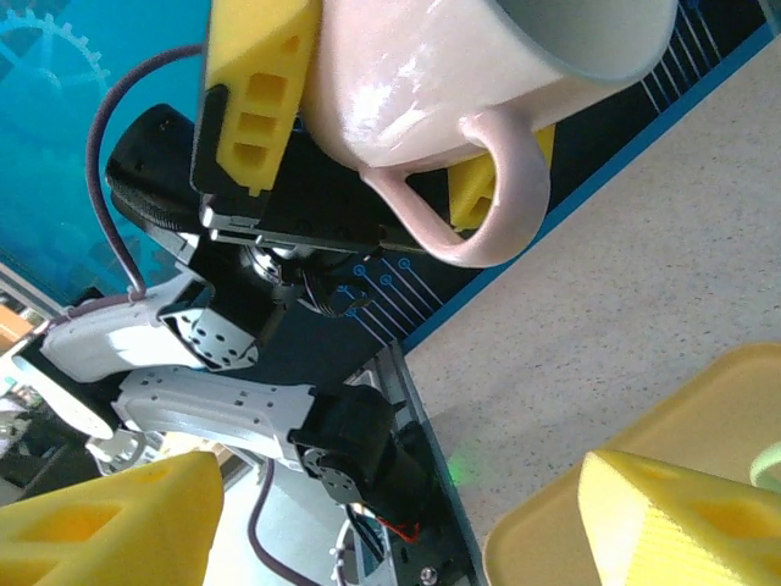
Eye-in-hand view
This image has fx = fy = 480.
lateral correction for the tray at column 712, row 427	right
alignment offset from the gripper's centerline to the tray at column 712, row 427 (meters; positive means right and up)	0.219, -0.154
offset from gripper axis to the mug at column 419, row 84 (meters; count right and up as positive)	0.005, 0.068
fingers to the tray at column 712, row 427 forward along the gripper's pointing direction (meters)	0.187
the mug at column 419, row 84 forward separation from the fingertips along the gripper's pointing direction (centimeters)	5.3
